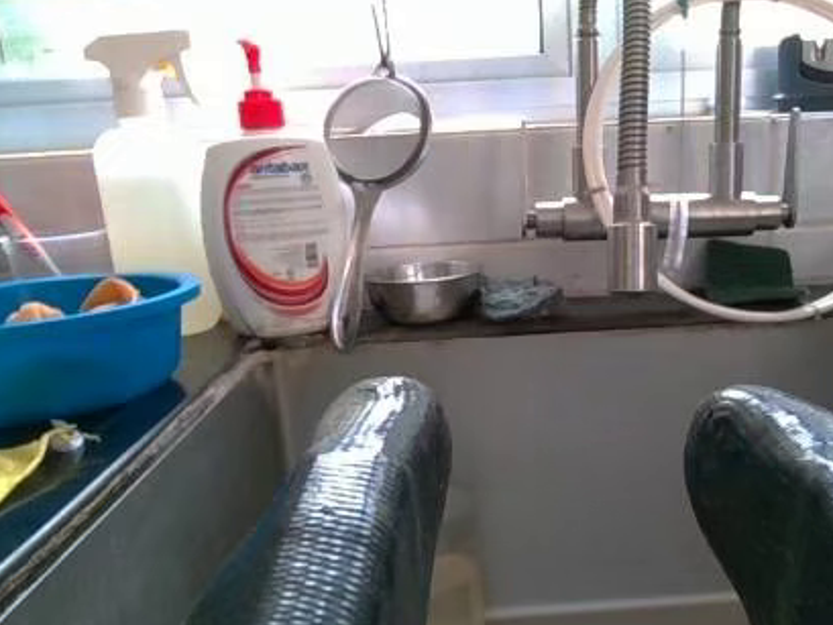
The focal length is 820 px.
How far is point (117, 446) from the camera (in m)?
0.368
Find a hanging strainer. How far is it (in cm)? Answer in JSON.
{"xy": [375, 137], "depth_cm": 56.5}
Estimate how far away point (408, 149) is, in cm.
56.4
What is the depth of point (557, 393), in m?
0.569
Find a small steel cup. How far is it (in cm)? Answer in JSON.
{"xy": [420, 292], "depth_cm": 55.2}
